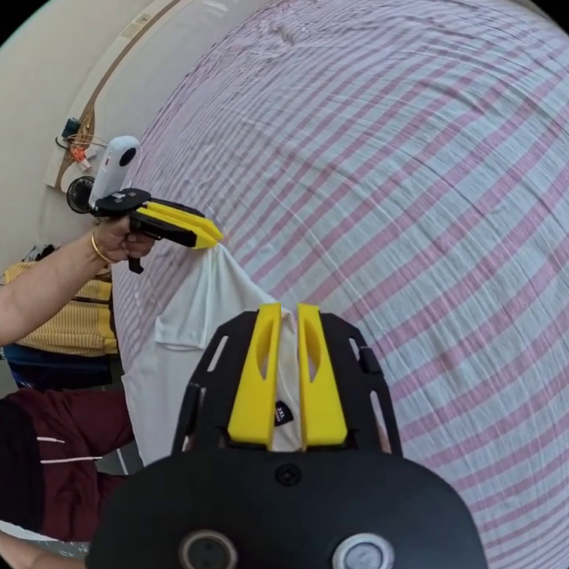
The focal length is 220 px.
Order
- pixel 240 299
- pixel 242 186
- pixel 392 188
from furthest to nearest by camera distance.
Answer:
pixel 242 186
pixel 240 299
pixel 392 188

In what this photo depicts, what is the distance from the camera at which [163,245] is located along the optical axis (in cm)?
58.2

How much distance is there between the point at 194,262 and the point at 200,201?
156 millimetres

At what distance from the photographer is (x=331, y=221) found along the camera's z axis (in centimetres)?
25.7

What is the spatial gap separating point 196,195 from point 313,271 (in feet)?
1.366

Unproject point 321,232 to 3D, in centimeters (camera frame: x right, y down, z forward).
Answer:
(4.5, -6.5, 26.3)

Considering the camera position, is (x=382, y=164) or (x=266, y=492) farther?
(x=382, y=164)

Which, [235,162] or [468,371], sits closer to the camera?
[468,371]

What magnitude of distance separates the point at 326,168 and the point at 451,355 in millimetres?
271

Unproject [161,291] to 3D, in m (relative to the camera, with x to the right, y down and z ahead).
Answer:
(-0.337, 0.013, 0.541)

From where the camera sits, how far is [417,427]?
0.154 m

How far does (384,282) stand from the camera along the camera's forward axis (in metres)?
0.203

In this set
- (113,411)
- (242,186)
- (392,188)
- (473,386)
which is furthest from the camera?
(113,411)

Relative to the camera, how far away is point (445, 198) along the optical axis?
0.575 ft

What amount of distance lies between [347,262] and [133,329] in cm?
78.3

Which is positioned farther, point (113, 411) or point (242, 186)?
point (113, 411)

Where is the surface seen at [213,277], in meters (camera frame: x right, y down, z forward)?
(-0.126, -0.014, 0.375)

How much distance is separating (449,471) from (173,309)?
546 millimetres

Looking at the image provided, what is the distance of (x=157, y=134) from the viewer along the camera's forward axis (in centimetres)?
98.5

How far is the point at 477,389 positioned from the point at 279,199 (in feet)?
1.136

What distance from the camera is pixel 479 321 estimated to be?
0.464ft

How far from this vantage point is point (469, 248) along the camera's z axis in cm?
15.6

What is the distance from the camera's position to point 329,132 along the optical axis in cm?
28.6
